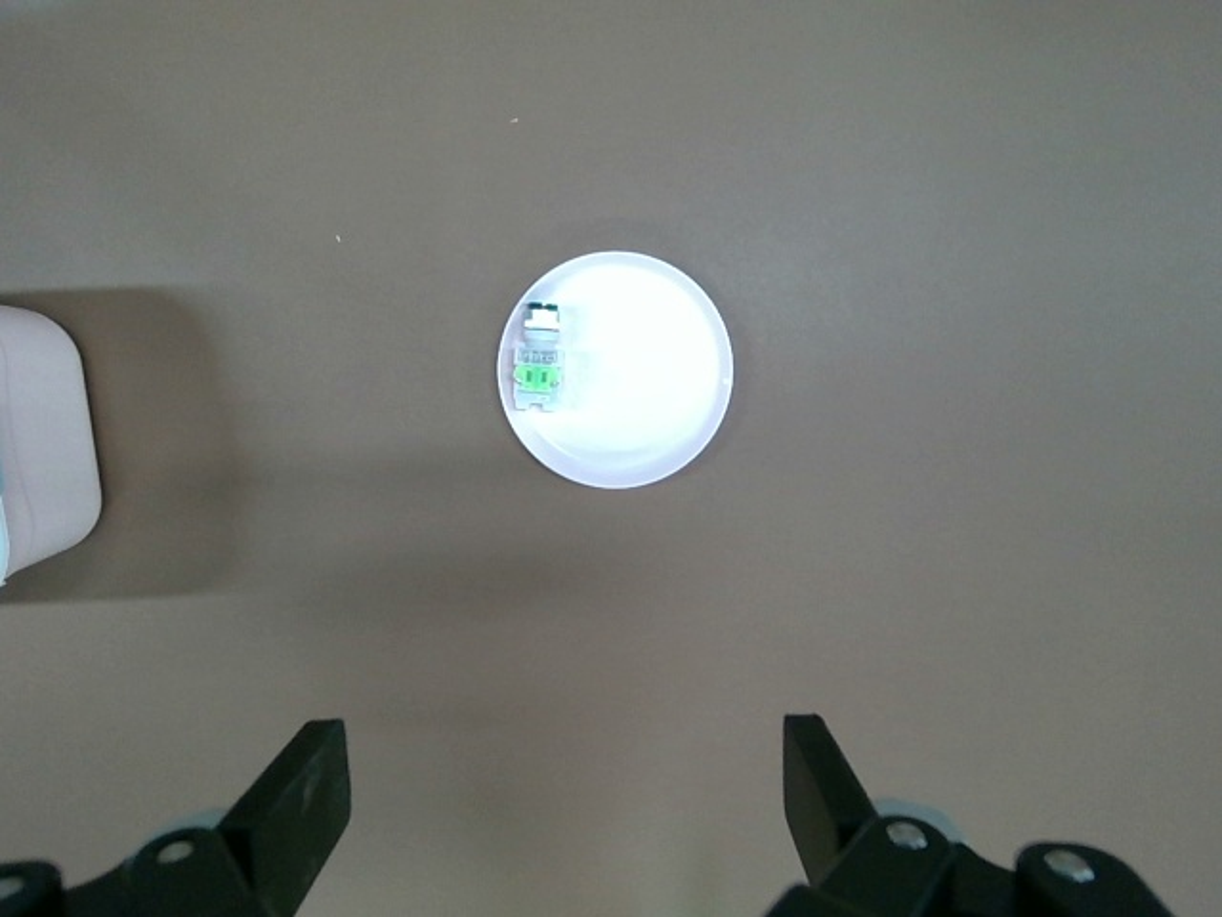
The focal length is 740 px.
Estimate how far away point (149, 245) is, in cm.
58.6
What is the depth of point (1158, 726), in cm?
62.8
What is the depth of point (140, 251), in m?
0.59
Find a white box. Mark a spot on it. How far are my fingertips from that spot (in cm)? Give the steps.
Where the fingertips would meet: at (566, 730), depth ~ 16.4 cm
White box: at (48, 457), depth ~ 53.4 cm
Forward = object depth - fingertip depth = 53.4 - 16.4 = 37.0 cm
Right of the fingertips ~ -40.3 cm
Down from the fingertips ~ -6.3 cm
Total distance = sqrt(forward**2 + right**2 + down**2) = sqrt(37.0**2 + (-40.3)**2 + (-6.3)**2) = 55.1 cm
